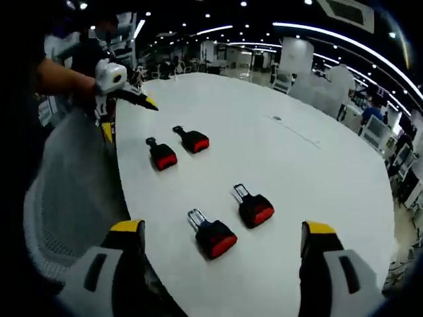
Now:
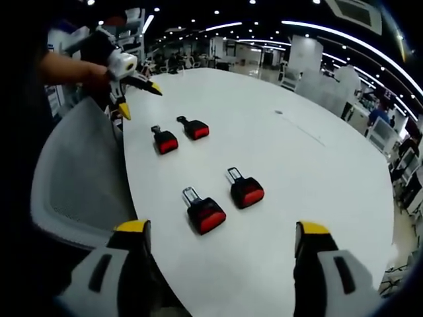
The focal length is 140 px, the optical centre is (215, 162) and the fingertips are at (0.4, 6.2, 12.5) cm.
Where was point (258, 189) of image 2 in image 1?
[269, 208]
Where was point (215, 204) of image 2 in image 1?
[224, 227]
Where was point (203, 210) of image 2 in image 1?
[213, 234]
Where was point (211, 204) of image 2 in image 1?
[221, 227]
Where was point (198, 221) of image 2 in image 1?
[208, 246]
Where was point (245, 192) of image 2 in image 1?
[255, 212]
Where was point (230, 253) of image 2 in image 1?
[242, 277]
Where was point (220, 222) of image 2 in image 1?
[231, 246]
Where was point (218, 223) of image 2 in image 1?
[229, 247]
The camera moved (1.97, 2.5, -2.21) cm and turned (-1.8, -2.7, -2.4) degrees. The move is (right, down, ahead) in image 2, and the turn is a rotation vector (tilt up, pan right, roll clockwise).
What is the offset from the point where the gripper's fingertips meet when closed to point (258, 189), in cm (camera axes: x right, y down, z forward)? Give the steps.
Same point in image 1: (269, 208)
Lens distortion: too large to triangulate
Depth by eye ≈ 23.4 cm
Right of the camera ≈ 7.5 cm
Down from the camera ≈ 4.8 cm
From the fingertips = (right, down, depth) - fingertips = (7.5, 4.8, 23.4) - (0.4, 6.2, 12.5) = (7.1, -1.4, 10.9) cm
Between the fingers? no
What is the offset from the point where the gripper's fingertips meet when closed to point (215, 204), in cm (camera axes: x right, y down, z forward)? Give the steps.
Same point in image 1: (224, 227)
Lens distortion: too large to triangulate
Depth by eye ≈ 21.6 cm
Right of the camera ≈ -0.1 cm
Down from the camera ≈ 6.7 cm
From the fingertips = (right, down, depth) - fingertips = (-0.1, 6.7, 21.6) - (0.4, 6.2, 12.5) = (-0.5, 0.5, 9.1) cm
Between the fingers? no
